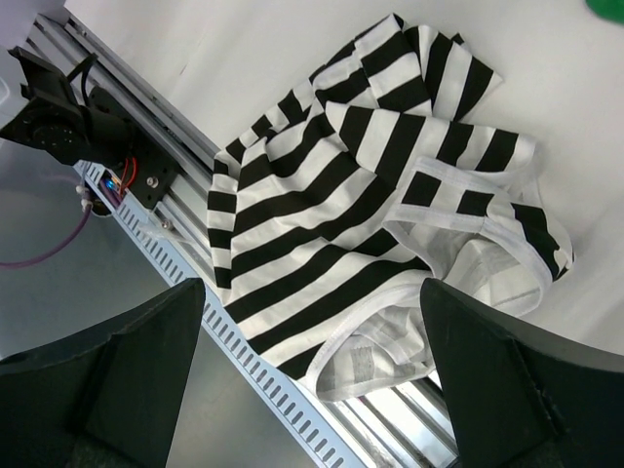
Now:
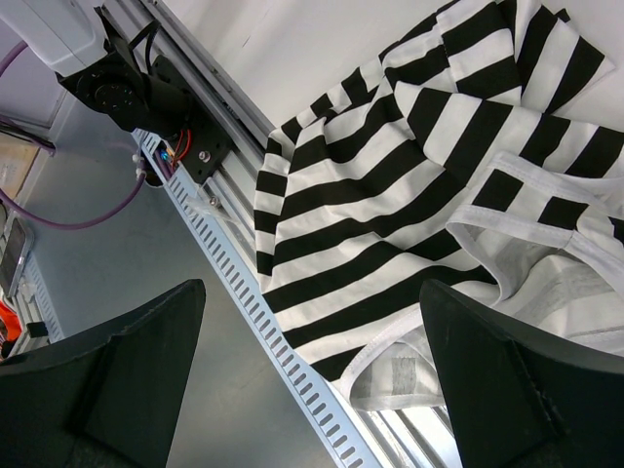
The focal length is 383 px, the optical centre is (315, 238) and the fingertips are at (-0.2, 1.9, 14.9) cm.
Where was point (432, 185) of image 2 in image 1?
[367, 190]
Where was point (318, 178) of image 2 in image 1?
[265, 193]
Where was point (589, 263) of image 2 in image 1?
[498, 242]
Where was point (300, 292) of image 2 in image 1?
[259, 300]
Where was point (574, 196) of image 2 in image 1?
[483, 188]
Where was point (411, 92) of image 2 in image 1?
[340, 110]
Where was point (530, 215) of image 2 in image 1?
[450, 208]
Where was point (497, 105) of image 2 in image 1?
[413, 117]
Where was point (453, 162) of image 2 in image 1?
[383, 168]
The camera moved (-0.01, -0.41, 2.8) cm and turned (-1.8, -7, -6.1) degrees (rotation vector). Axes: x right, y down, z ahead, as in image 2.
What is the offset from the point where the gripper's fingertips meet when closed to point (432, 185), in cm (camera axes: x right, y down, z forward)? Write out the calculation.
In image 1: (367, 190)
Lens distortion: small, but the shift is too small to rely on once the turn is undone
Estimated depth ≈ 28.1 cm
Right of the camera = (x − centre x) × depth / focal length = (432 − 315) × 28.1 / 383 = 8.6 cm
Down from the camera = (y − centre y) × depth / focal length = (185 − 238) × 28.1 / 383 = -3.9 cm
Offset = (right, down, depth) − fingertips = (8.6, -3.9, 28.1) − (-0.2, 1.9, 14.9) = (8.8, -5.8, 13.2) cm
Between the fingers? no
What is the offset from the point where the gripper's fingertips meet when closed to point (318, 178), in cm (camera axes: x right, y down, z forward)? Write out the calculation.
In image 1: (265, 193)
Lens distortion: small
Corrected for the turn = (265, 193) rotated by (1.8, 7, 6.1) degrees = (318, 179)
Parallax in y = 179 − 178 = 1 px, too small to triangulate
Estimated depth ≈ 33.1 cm
Right of the camera = (x − centre x) × depth / focal length = (318 − 315) × 33.1 / 383 = 0.3 cm
Down from the camera = (y − centre y) × depth / focal length = (178 − 238) × 33.1 / 383 = -5.2 cm
Offset = (right, down, depth) − fingertips = (0.3, -5.2, 33.1) − (-0.2, 1.9, 14.9) = (0.5, -7.1, 18.2) cm
Between the fingers? no
